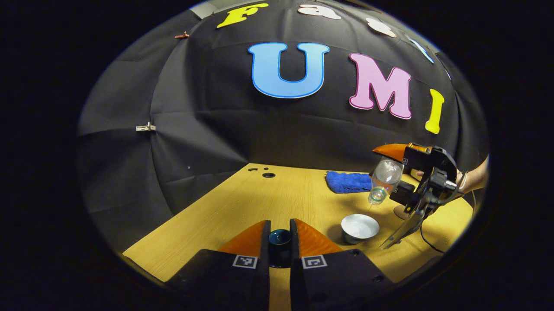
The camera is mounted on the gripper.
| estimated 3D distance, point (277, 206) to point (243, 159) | 40 centimeters |
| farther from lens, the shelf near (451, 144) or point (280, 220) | No shelf visible |
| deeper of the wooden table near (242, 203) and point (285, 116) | Point (285, 116) |
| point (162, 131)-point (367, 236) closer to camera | Point (367, 236) |
